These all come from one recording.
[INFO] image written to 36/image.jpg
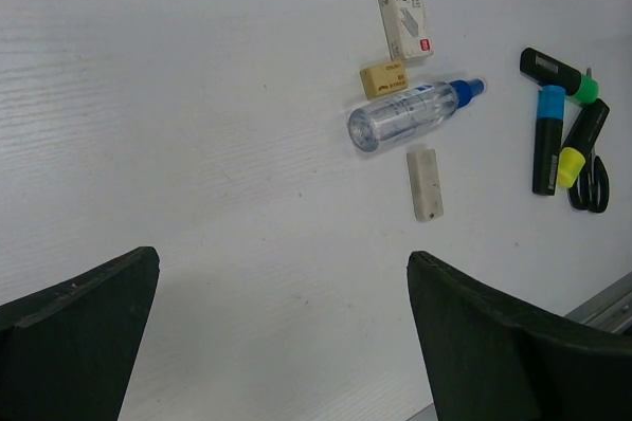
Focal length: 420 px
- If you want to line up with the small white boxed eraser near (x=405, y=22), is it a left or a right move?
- right
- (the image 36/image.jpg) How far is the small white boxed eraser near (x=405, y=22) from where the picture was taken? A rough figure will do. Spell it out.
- thirty-one centimetres
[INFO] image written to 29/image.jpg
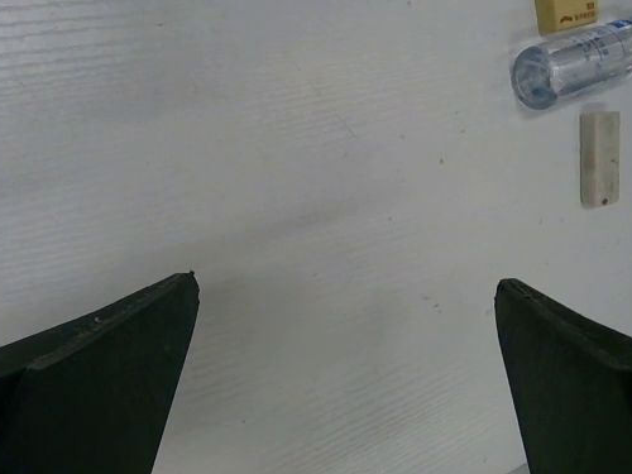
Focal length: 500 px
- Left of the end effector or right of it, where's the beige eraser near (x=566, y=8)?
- right
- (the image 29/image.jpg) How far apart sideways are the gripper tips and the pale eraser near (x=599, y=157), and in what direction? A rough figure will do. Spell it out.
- fourteen centimetres right
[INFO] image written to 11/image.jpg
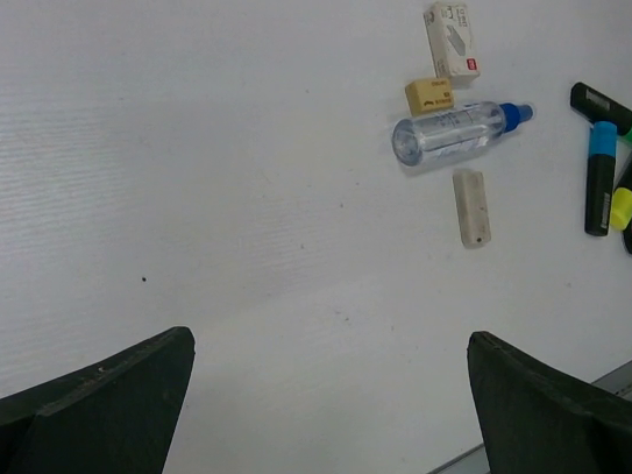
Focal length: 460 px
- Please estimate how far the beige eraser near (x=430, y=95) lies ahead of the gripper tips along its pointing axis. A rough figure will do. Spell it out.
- twenty-three centimetres
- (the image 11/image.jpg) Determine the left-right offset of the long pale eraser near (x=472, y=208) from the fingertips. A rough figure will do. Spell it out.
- ten centimetres right
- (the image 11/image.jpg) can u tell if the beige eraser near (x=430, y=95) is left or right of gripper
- right
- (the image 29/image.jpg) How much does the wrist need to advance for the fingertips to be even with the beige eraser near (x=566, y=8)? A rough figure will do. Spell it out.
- seventeen centimetres
